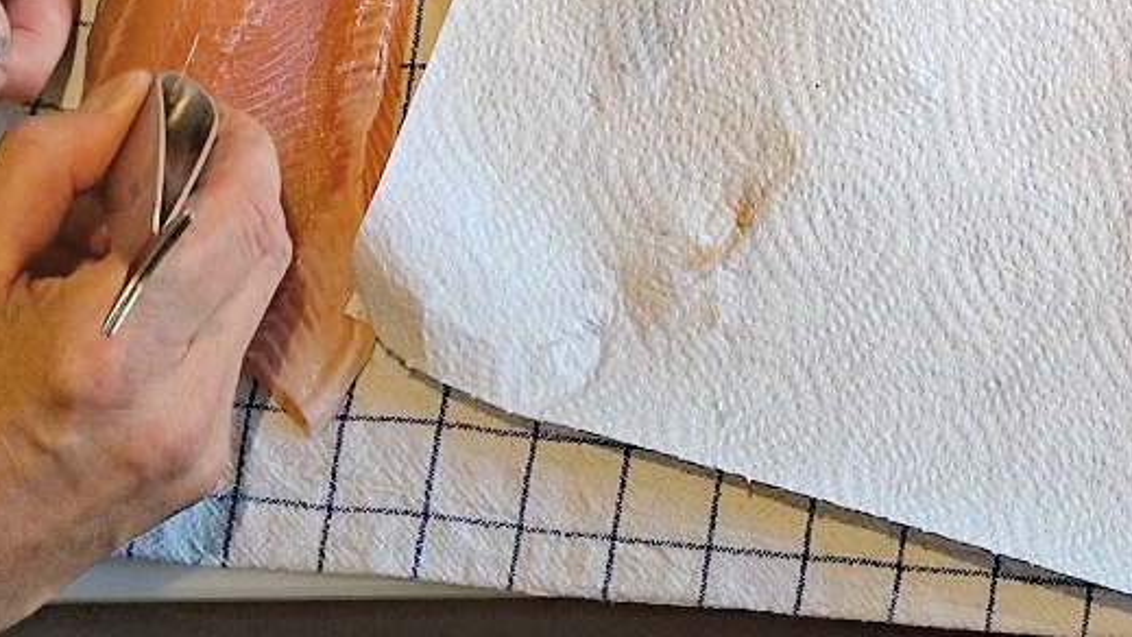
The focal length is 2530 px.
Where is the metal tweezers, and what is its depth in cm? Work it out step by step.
Pixel: (160, 177)
Opposite edges: (112, 334), (186, 79)
Size in the image = √((186 − 112)² + (334 − 79)²) = 266 px
Real size ≈ 6.2 cm
Depth = focal length × real size ÷ size in the image = 2530 × 6.2 ÷ 266 = 59.0 cm
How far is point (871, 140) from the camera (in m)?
0.67
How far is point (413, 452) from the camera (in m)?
0.68
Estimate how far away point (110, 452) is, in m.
0.59
